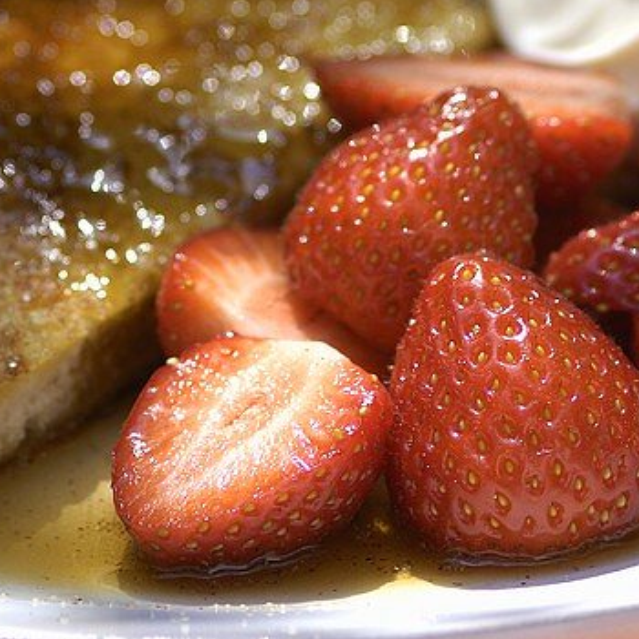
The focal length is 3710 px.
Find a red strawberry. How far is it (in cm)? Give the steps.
Location: (517, 419)
Opposite edges: (440, 267), (581, 544)
Span in the image = √((581 − 440)² + (544 − 267)²) = 311 px
Physical span ≈ 3.2 cm
Depth = focal length × physical span / span in the image = 3710 × 3.2 / 311 = 38.2 cm
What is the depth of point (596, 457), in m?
0.377
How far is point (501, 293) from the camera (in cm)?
38.6
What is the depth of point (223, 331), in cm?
40.3
